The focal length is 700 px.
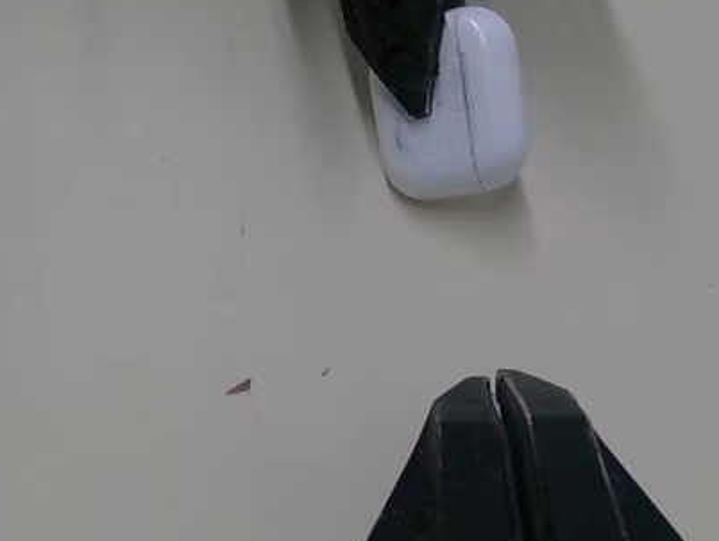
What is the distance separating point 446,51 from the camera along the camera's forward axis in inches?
7.64

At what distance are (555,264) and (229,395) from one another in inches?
3.97

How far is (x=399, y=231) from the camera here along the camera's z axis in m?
0.20

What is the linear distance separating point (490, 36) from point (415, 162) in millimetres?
39

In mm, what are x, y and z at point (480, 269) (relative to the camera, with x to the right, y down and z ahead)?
(35, 0, 201)

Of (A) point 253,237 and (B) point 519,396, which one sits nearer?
(B) point 519,396

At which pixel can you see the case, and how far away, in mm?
(455, 99), 195 mm

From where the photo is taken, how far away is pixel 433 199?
207 millimetres

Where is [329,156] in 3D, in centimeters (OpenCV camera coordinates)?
(-0.8, -3.3, 21.0)

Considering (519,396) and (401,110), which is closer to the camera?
(519,396)

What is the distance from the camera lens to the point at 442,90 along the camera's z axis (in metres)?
0.20

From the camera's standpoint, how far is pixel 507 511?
64 mm

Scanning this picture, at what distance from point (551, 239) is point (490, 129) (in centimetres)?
4.0

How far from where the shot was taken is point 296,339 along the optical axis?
18.3 cm

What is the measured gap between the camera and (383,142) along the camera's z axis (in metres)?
0.20

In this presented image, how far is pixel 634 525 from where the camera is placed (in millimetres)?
62

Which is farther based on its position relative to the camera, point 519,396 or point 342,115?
point 342,115

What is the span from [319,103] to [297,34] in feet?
0.09
